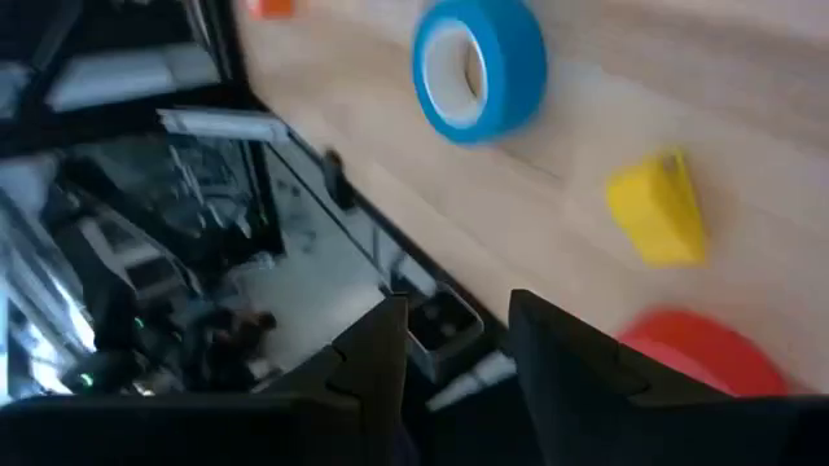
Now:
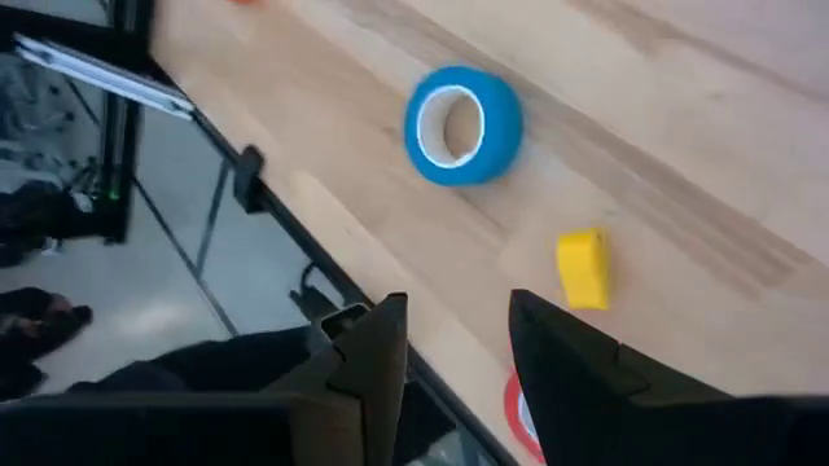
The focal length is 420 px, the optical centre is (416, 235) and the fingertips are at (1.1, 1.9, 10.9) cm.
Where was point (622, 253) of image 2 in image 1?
[706, 175]
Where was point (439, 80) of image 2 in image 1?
[430, 24]
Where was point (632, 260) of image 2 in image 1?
[722, 181]
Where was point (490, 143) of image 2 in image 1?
[494, 79]
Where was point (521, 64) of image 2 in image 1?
out of view
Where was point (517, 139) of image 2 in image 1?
[541, 59]
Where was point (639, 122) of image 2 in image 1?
out of view
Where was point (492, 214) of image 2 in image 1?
[541, 163]
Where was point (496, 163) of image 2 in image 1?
[513, 101]
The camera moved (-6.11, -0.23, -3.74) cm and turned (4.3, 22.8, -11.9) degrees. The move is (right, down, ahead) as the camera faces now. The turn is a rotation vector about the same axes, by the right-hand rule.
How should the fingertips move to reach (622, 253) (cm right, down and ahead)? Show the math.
Same point in image 1: (706, 175)
Lens distortion: small
Corrected for the turn = (706, 175) rotated by (-4.3, -22.8, 11.9) degrees = (506, 249)
Disparity in x = 506 - 622 = -116 px
Pixels from centre = 506 - 416 = 90 px
Depth = (focal length * move right - pixels from centre * move ahead) / disparity = (420 * (-6.11) - 90 * (-3.74)) / (-116) = (-2566.2 - (-336.6)) / (-116) = -2229.6 / (-116) = 19.2 cm
Right of the camera = (x - centre x) * depth / focal length = (622 - 416) * 19.2 / 420 = 9.4 cm
Down from the camera = (y - centre y) * depth / focal length = (253 - 235) * 19.2 / 420 = 0.8 cm
Offset = (right, down, depth) - fingertips = (9.4, 0.8, 19.2) - (1.1, 1.9, 10.9) = (8.3, -1.1, 8.3) cm
Would closing now pinch that exact spot? no
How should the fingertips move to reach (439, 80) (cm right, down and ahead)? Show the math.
Same point in image 1: (430, 24)
Lens distortion: small
Corrected for the turn = (430, 24) rotated by (-4.3, -22.8, 11.9) degrees = (302, 43)
Disparity in x = 302 - 439 = -137 px
Pixels from centre = 302 - 416 = -114 px
Depth = (focal length * move right - pixels from centre * move ahead) / disparity = (420 * (-6.11) - (-114) * (-3.74)) / (-137) = (-2566.2 - 426.36) / (-137) = -2992.56 / (-137) = 21.8 cm
Right of the camera = (x - centre x) * depth / focal length = (439 - 416) * 21.8 / 420 = 1.2 cm
Down from the camera = (y - centre y) * depth / focal length = (80 - 235) * 21.8 / 420 = -8.0 cm
Offset = (right, down, depth) - fingertips = (1.2, -8.0, 21.8) - (1.1, 1.9, 10.9) = (0.1, -9.9, 10.9) cm
Would closing now pinch that exact spot? no
